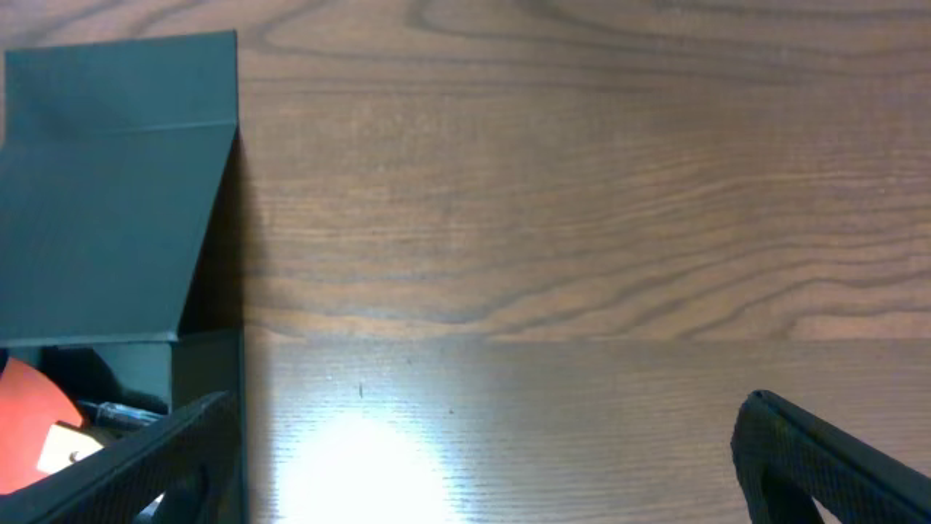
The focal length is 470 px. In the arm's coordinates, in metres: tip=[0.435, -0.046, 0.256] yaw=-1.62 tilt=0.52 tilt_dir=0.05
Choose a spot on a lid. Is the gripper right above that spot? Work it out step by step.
Lid: pixel (124, 118)
Where the gripper would land: (482, 336)
Offset right in the picture ≈ -0.299 m
Offset up in the picture ≈ 0.176 m
Picture right, in the arm's axes = (cos(yaw), sin(yaw)) = (cos(-1.62), sin(-1.62)) = (-0.049, -0.999)
Picture up, in the arm's axes = (-sin(yaw), cos(yaw)) = (0.999, -0.049)
Move = offset right × picture right + offset up × picture up = -0.299 × (-0.049, -0.999) + 0.176 × (0.999, -0.049) = (0.190, 0.290) m
Goal = tip + move = (0.435, -0.046) + (0.190, 0.290) = (0.625, 0.244) m
Length of the move = √(0.190² + 0.290²) = 0.347 m
Lined up (within 0.02 m)? 0.347 ≥ 0.02, so no
